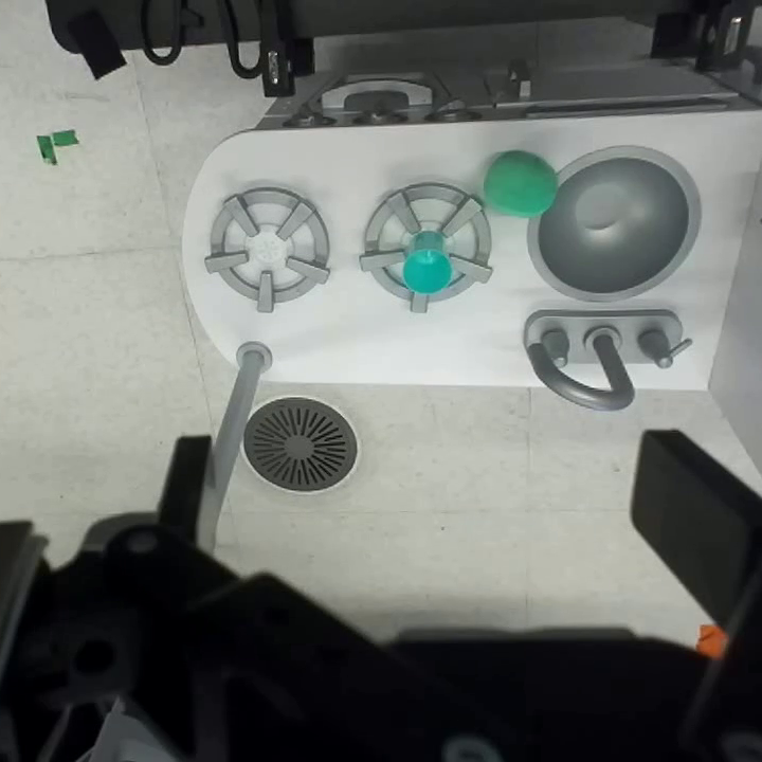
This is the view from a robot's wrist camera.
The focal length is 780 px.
- Estimate how far the toy at (x=521, y=185) lies from the teal cup at (x=428, y=268) in the physical scene. Round it.
- Roughly 5 inches
- I'd like the distance from the camera to the sink at (x=622, y=227). Round it.
- Roughly 32 inches
- Tell me the distance between the sink at (x=622, y=227) and the spoked burner at (x=382, y=224). Round it.
- Roughly 10 inches
- i need the depth for the toy at (x=521, y=185)
Round it.
- Roughly 30 inches
- Could you tell me the width of the toy at (x=521, y=185)? Round it.
- Roughly 3 inches
